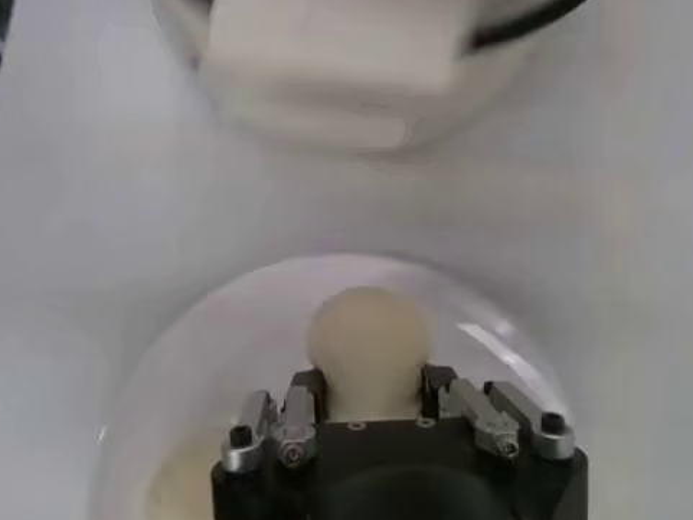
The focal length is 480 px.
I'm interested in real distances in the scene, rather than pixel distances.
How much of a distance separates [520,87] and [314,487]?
14.68 inches

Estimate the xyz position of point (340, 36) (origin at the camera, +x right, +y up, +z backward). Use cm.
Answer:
(-0.2, 7.7, -16.6)

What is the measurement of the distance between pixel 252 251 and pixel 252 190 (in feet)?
0.152

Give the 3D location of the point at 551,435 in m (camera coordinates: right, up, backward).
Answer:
(0.065, -0.056, -0.149)

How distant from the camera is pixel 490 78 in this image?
1.300ft

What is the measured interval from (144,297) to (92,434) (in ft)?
0.300

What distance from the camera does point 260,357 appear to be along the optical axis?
1.025 ft

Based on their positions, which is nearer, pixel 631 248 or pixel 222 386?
pixel 222 386

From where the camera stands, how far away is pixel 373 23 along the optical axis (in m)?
0.167

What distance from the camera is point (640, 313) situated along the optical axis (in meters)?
0.382

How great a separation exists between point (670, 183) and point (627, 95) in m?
0.084

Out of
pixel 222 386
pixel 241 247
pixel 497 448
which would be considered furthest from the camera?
pixel 241 247

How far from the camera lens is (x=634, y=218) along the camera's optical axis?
393mm

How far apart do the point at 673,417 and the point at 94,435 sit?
0.426 meters

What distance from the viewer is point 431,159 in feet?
1.254

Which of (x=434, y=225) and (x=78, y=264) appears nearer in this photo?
(x=78, y=264)

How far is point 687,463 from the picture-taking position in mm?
368

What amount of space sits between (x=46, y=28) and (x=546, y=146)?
1.272 ft

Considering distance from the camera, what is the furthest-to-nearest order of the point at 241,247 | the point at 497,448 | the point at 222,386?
1. the point at 241,247
2. the point at 222,386
3. the point at 497,448

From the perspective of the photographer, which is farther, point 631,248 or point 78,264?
point 631,248

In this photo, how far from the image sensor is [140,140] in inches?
13.36

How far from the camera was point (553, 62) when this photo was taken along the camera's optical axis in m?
0.406

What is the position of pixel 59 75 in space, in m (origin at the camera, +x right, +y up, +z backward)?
(-0.200, 0.129, -0.335)
